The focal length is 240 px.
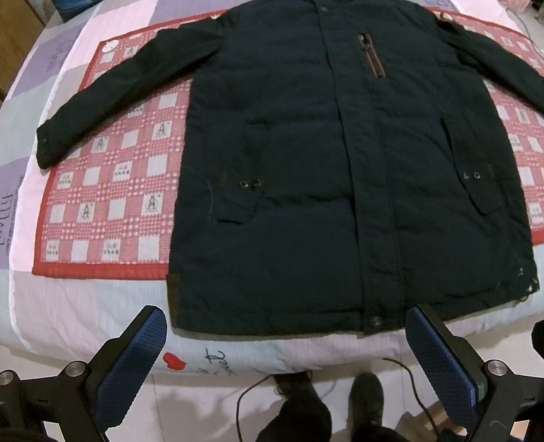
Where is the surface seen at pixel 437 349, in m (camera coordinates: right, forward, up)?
(0.065, 0.070, -0.052)

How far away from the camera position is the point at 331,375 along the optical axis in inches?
30.48

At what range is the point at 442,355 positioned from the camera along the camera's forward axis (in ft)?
0.219

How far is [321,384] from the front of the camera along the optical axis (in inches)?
30.27

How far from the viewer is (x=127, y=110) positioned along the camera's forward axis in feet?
1.379

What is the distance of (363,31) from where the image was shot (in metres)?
0.375

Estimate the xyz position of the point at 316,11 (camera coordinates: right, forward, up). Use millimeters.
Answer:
(97, 411, 495)

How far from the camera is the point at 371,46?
363 millimetres

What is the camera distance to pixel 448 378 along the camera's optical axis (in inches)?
2.34

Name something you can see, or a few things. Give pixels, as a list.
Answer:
- patchwork quilt [0, 206]
- dark navy long coat [325, 159]
- red checked mat [105, 198]

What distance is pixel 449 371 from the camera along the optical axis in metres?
0.060
